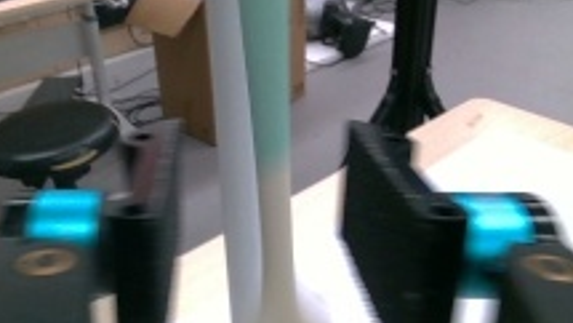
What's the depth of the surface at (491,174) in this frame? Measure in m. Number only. 0.724
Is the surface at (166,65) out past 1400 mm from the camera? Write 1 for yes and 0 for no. 1
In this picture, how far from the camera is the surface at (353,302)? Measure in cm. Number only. 54.4
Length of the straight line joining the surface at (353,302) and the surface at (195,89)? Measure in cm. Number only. 148.0
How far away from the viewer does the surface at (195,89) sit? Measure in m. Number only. 1.929
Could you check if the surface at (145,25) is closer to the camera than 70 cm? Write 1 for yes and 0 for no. 0
